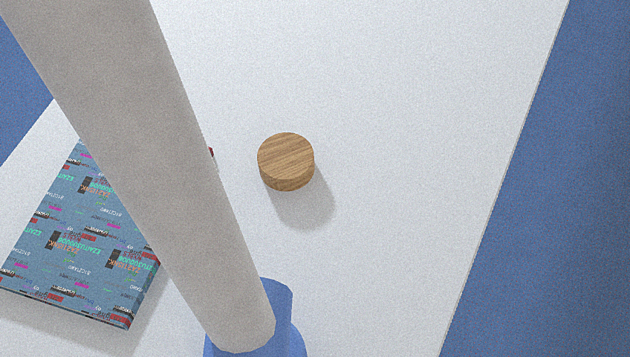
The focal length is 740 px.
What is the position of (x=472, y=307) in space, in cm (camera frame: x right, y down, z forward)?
(35.7, 29.3, 167.0)

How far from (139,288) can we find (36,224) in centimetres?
14.1

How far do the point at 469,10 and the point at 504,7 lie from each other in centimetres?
4.5

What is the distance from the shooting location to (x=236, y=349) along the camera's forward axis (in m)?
0.573

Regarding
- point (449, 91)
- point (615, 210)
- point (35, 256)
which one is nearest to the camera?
point (35, 256)

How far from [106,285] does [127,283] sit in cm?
2.1

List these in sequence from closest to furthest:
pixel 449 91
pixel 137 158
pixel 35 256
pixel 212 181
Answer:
pixel 137 158, pixel 212 181, pixel 35 256, pixel 449 91

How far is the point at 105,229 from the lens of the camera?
0.775 m

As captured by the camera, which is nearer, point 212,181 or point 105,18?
point 105,18

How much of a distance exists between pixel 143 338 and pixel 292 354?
0.157 m

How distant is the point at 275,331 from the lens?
0.600 metres

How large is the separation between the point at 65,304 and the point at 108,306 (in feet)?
0.141

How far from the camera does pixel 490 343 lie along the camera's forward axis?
1.624 meters

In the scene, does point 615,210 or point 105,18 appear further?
point 615,210

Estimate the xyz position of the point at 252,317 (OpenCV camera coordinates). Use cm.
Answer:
(-4.5, 10.2, 53.9)

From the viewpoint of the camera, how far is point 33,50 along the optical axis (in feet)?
0.930

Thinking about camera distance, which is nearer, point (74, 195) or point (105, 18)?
point (105, 18)

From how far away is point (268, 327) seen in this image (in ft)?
1.896

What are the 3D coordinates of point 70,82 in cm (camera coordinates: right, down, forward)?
(-9.8, -3.9, 29.5)

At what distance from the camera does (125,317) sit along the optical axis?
28.43 inches

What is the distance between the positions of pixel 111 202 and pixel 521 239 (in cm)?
120.3

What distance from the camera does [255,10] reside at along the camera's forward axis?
3.124ft

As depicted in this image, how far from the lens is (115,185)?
0.372 metres
